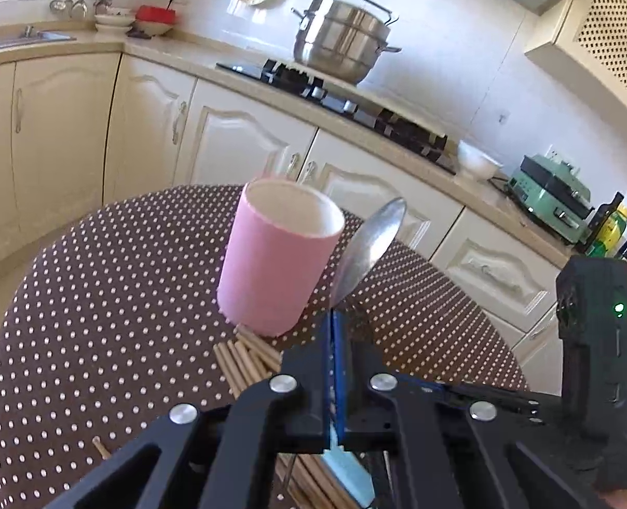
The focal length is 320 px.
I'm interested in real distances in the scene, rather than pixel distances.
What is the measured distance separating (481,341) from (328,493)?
30.6cm

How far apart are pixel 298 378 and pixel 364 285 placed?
0.300 m

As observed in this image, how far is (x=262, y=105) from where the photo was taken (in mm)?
768

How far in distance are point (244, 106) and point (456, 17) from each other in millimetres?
917

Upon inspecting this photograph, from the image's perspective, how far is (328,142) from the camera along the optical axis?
757mm

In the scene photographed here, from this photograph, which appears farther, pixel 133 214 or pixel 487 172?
pixel 487 172

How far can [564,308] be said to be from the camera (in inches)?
5.14

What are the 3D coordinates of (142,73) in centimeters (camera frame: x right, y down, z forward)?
(-58.5, -59.8, 83.6)

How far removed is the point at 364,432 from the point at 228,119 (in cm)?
89.8

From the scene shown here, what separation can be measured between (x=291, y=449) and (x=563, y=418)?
13.4 centimetres

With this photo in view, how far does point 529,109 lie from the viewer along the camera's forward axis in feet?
3.148

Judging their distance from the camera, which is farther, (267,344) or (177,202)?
(177,202)

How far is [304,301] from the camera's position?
0.268 m

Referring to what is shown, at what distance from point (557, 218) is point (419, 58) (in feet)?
2.615

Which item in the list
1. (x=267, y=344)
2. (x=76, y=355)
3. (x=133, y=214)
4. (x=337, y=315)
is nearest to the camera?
(x=337, y=315)

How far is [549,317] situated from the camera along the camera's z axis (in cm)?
76.4

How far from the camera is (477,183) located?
2.709 ft

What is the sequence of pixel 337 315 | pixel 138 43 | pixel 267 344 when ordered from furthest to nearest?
pixel 138 43
pixel 267 344
pixel 337 315

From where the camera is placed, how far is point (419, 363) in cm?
30.8

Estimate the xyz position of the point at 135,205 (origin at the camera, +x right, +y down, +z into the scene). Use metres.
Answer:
(-0.209, -0.055, 0.329)

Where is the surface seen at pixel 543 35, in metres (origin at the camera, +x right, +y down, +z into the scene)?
(0.766, -0.727, 0.661)

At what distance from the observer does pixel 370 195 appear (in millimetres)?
786

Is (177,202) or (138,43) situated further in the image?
(138,43)
